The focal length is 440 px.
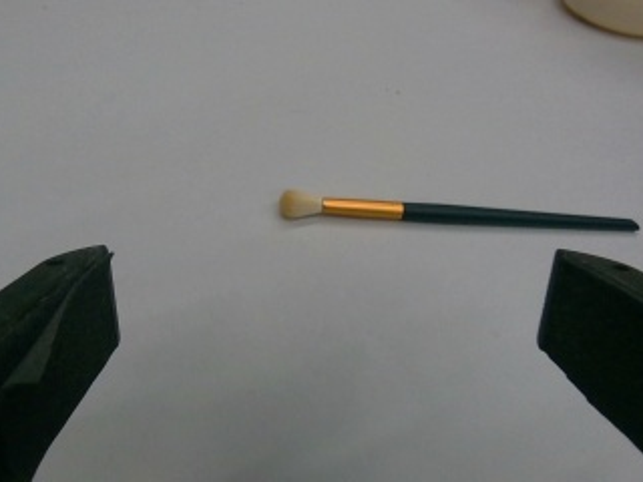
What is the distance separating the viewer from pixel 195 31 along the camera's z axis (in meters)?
0.288

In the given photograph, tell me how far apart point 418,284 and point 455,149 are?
92 mm

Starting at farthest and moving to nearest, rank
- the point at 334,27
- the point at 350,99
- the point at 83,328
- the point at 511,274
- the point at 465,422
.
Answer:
the point at 334,27
the point at 350,99
the point at 511,274
the point at 465,422
the point at 83,328

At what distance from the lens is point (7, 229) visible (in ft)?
0.553

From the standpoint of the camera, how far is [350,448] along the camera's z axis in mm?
135

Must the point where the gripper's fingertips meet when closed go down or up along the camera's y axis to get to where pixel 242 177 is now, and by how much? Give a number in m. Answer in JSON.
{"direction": "up", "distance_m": 0.037}

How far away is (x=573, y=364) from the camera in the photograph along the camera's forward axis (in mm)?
88

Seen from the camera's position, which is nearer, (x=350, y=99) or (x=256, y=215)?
(x=256, y=215)

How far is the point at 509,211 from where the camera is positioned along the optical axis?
0.205m

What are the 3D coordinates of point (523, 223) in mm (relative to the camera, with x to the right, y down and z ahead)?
(91, -8, 205)

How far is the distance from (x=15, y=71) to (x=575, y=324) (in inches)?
11.63

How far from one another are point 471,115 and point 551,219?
8.2 centimetres

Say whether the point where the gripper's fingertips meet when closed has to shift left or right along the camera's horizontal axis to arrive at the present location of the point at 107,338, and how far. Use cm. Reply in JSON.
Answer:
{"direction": "left", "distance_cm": 4.2}

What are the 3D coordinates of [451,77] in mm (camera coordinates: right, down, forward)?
(80, -103, 280)

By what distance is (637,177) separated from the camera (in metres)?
0.236

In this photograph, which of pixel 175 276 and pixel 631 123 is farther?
pixel 631 123

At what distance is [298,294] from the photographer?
6.62 inches

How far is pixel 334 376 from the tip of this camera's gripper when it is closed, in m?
0.053

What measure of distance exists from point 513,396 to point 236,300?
4.03 inches

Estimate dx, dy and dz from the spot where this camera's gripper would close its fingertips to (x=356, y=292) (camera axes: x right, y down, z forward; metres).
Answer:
(0.013, 0.012, 0.058)

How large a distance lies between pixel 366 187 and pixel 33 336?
0.167 meters

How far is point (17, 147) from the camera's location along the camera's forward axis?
19.8 centimetres

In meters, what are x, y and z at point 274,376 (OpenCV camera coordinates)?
(-0.016, 0.046, 0.147)

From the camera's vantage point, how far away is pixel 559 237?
203 millimetres

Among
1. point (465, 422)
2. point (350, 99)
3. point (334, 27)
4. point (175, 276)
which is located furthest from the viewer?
point (334, 27)

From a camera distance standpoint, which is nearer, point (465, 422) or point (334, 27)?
point (465, 422)

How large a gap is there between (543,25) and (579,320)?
0.331 m
